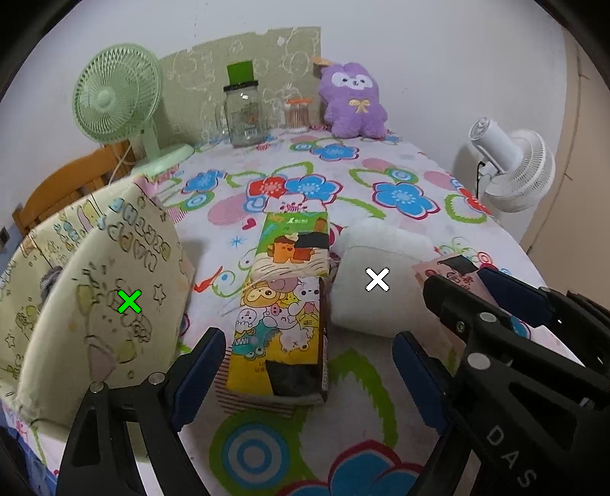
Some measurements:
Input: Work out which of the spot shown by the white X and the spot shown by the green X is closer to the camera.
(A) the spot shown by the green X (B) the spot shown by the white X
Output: (A)
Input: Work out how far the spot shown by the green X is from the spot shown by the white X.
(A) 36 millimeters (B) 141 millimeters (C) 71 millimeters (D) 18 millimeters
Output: (B)
